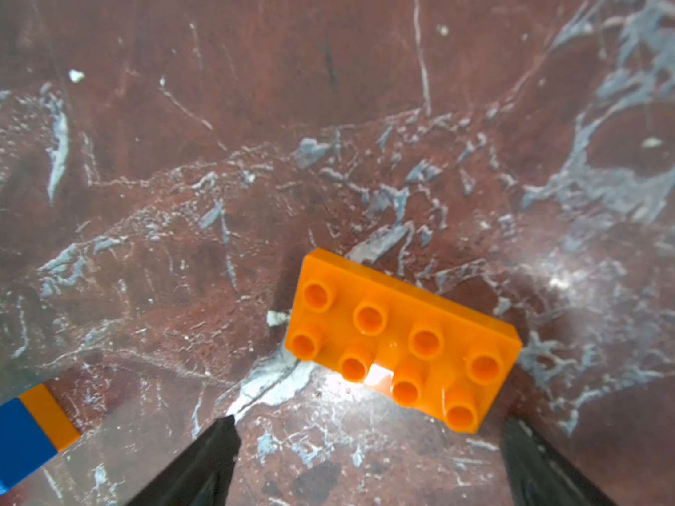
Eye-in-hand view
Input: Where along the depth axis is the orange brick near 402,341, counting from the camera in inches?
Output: About 3.4 inches.
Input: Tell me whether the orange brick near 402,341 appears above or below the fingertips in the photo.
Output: Above.
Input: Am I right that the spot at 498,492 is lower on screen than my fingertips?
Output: Yes.
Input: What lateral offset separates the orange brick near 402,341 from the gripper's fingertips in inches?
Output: 0.4 inches to the right.
